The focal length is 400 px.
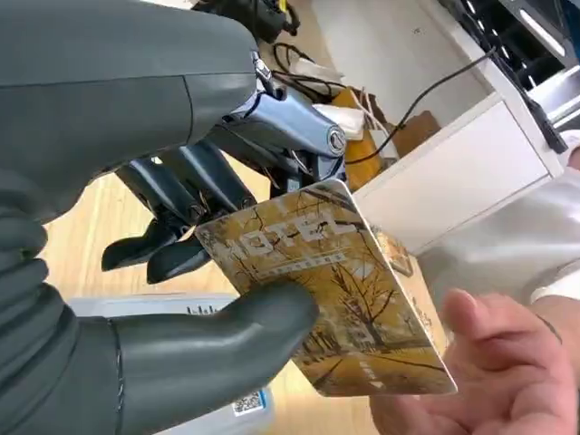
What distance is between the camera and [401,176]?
531mm

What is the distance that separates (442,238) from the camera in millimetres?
669

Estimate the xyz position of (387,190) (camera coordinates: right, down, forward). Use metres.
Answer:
(0.137, -0.037, 0.549)

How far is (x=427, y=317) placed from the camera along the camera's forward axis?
23.91 inches

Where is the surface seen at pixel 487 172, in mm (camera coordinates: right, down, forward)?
(281, -64, 548)

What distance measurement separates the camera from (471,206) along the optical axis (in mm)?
605

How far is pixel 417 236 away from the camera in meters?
0.654

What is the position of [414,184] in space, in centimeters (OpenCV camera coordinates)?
(17.6, -4.6, 54.8)

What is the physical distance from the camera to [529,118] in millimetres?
471

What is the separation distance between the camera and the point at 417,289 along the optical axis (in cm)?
62.5

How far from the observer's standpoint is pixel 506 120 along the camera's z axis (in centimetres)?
47.5

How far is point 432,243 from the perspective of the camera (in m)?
0.675
